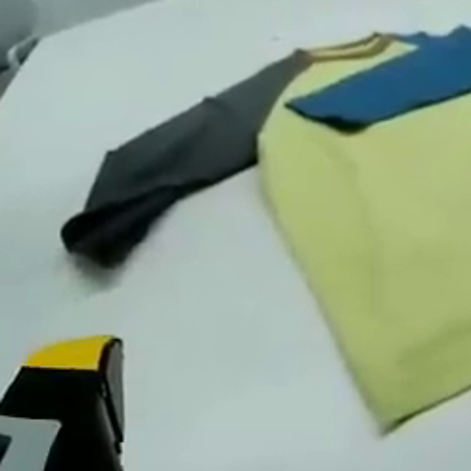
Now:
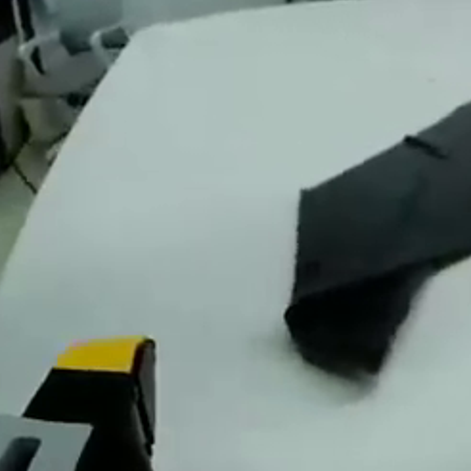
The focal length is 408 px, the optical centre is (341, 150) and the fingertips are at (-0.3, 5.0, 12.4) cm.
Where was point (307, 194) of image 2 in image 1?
[111, 154]
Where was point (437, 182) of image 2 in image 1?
[214, 130]
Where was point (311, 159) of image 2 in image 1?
[137, 124]
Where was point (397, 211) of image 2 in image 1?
[166, 156]
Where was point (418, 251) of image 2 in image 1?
[163, 183]
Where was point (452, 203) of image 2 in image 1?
[219, 145]
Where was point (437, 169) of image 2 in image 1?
[220, 119]
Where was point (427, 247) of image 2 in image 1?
[174, 180]
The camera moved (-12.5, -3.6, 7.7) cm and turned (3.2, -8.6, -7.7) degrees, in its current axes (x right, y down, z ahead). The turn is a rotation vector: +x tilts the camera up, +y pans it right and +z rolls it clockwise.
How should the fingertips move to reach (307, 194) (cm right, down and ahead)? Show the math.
Same point in image 1: (111, 154)
Lens distortion: too large to triangulate
Depth by eye ~ 31.1 cm
Right of the camera = (x - centre x) * depth / focal length = (307 - 341) * 31.1 / 408 = -2.6 cm
Down from the camera = (y - centre y) * depth / focal length = (194 - 150) * 31.1 / 408 = 3.4 cm
From the fingertips = (right, down, depth) - fingertips = (-2.6, 3.4, 31.1) - (-0.3, 5.0, 12.4) = (-2.3, -1.6, 18.7) cm
Between the fingers? no
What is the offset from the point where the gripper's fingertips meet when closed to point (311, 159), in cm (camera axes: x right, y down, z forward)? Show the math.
Same point in image 1: (137, 124)
Lens distortion: too large to triangulate
Depth by eye ~ 36.5 cm
Right of the camera = (x - centre x) * depth / focal length = (311 - 341) * 36.5 / 408 = -2.7 cm
Down from the camera = (y - centre y) * depth / focal length = (159 - 150) * 36.5 / 408 = 0.8 cm
From the fingertips = (right, down, depth) - fingertips = (-2.7, 0.8, 36.5) - (-0.3, 5.0, 12.4) = (-2.4, -4.2, 24.1) cm
Between the fingers? no
